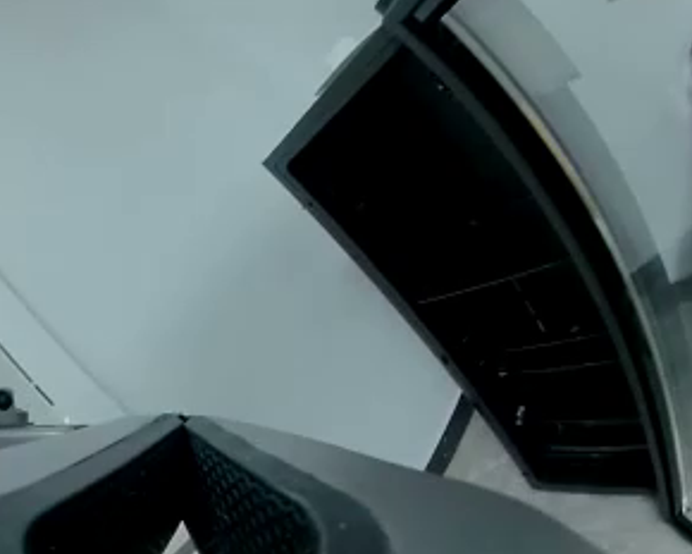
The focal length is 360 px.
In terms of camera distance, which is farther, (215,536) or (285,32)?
(285,32)

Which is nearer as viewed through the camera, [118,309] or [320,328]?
[118,309]

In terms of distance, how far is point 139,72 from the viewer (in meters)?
0.871

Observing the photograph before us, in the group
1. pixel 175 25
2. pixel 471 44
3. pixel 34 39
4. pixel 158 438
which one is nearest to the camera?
pixel 158 438

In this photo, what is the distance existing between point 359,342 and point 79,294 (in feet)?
2.519

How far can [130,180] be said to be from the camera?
0.784m

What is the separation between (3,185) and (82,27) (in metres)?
0.646

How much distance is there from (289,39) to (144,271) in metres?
0.787

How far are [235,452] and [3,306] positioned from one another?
82.2cm

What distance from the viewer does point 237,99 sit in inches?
41.18

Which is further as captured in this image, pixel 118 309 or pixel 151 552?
pixel 118 309

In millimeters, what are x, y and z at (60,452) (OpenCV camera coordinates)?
(-63, 45, 64)

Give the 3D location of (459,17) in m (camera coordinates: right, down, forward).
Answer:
(0.122, -0.226, 0.307)

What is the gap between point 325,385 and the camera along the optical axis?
1000 millimetres

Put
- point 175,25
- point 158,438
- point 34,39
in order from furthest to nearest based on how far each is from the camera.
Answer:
point 175,25 > point 34,39 > point 158,438

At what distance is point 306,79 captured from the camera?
1022 millimetres

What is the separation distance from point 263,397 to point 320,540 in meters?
0.888

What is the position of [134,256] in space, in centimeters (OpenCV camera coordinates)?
(-48.9, -4.3, 75.4)

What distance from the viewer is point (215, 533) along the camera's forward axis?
87 mm

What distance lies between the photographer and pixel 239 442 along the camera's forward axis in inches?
3.50

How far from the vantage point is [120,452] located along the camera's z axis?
71 mm

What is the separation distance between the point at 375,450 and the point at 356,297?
1.446 ft

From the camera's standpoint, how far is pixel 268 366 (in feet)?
2.985
